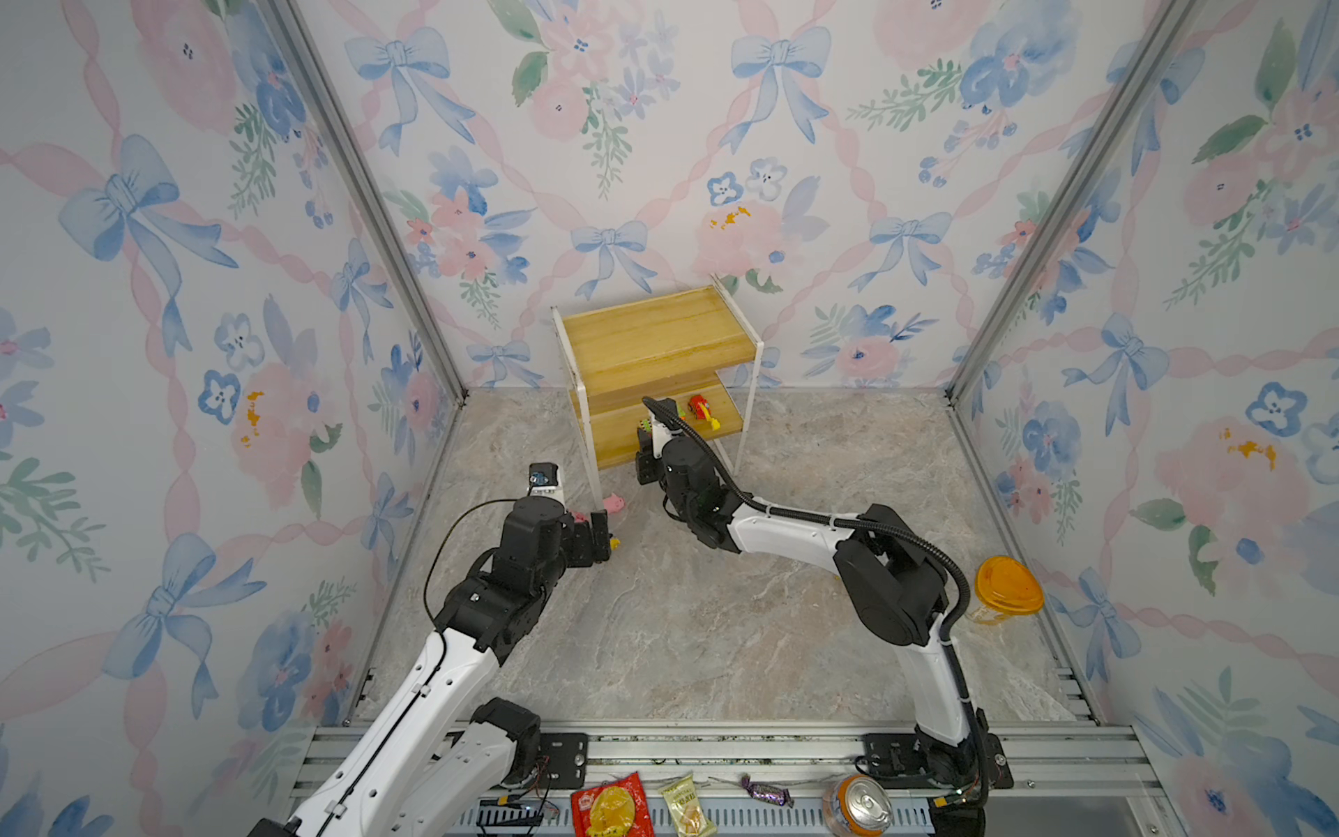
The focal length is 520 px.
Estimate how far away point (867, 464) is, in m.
1.109
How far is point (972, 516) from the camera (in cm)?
102.9
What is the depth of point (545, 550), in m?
0.559
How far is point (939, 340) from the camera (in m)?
1.160
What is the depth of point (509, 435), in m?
1.156
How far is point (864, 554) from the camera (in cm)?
54.1
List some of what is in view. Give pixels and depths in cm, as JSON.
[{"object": "left thin black cable", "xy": [473, 508], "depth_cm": 61.5}]
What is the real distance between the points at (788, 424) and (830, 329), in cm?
22.6
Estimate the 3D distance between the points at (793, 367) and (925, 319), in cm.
29.3
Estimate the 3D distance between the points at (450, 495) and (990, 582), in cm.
98.9
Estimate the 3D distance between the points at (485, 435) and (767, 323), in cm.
66.6
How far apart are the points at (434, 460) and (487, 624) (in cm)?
76.3
